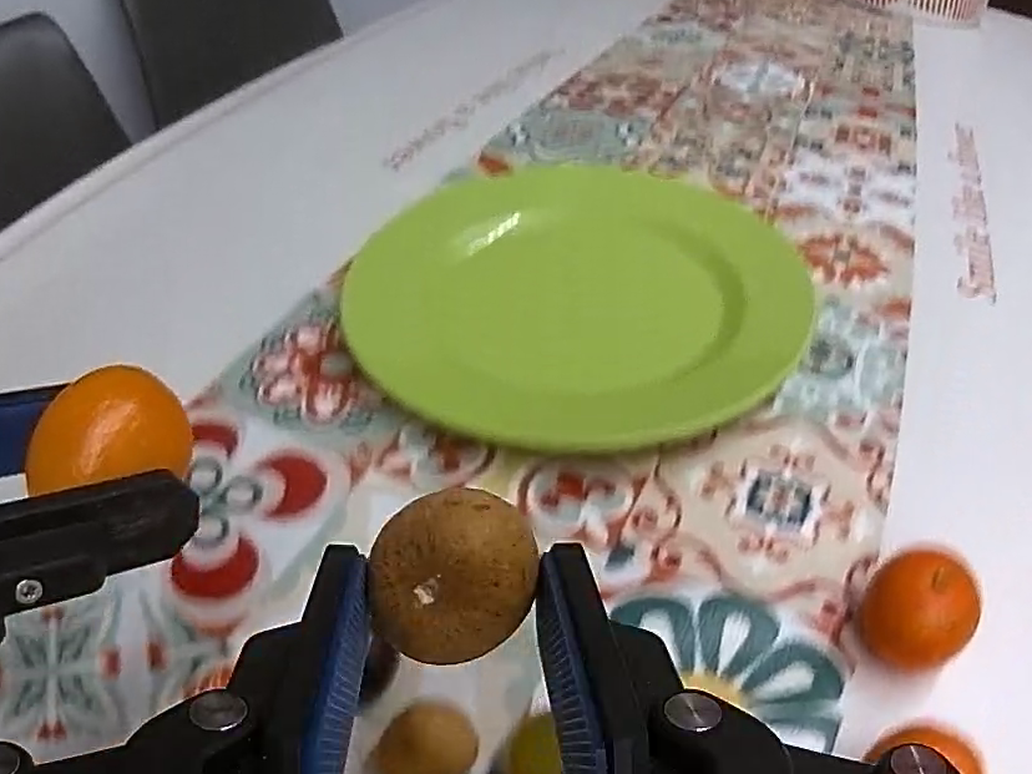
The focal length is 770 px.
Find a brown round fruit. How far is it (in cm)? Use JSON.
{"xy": [455, 576], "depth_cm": 10.6}
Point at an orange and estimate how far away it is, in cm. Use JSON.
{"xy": [919, 607], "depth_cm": 18.7}
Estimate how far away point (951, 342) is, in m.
0.31
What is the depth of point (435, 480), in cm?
28.5
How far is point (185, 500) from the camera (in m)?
0.14
